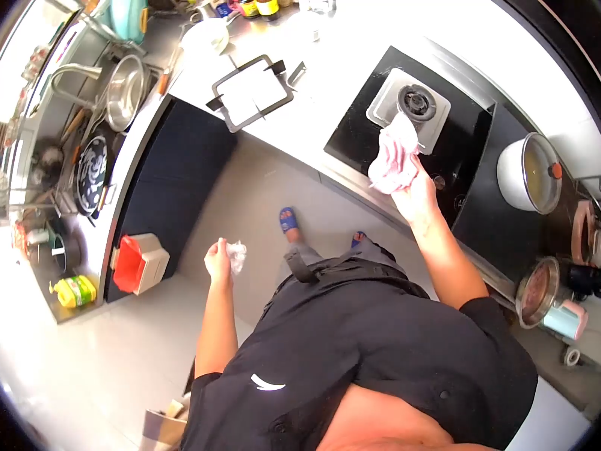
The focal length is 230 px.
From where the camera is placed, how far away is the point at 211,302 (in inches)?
18.76

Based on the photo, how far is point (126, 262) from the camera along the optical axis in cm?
77.9

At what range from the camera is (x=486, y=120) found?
0.526m

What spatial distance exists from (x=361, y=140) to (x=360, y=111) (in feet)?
0.274

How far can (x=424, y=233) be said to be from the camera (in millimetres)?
384

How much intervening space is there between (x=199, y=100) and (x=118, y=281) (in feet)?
2.796

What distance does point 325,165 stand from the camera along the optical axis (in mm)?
597

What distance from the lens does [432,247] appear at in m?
0.373

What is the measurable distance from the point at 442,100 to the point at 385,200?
1.164 feet

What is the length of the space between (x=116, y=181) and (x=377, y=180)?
2.984 feet

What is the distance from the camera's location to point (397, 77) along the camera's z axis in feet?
1.727

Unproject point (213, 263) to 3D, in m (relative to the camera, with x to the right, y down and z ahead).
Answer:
(-0.219, 0.098, 0.553)

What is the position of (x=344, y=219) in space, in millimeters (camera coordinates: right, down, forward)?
(257, -36, 1338)

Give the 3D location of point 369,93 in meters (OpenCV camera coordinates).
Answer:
(0.191, -0.367, 0.551)

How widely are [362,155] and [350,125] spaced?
0.089 meters

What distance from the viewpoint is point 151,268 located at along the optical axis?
0.830 meters

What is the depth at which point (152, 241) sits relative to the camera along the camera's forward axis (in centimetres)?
87.1

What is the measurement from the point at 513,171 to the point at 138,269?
1.337 m
